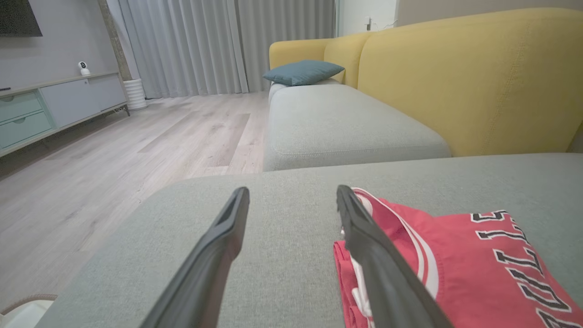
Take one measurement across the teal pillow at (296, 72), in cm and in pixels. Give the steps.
Actual size ≈ 64.8 cm
Endpoints: (262, 75), (343, 69)
Size in pixels = √((343 - 262)² + (75 - 69)²) = 81 px
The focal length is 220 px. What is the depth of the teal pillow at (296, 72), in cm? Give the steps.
Depth = focal length × actual size / size in pixels = 220 × 64.8 / 81 = 176.0 cm
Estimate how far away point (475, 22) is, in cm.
62.0
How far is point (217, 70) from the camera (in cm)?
344.3
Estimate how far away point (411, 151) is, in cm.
63.4
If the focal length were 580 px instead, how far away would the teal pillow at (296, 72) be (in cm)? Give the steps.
Depth = focal length × actual size / size in pixels = 580 × 64.8 / 81 = 464.0 cm
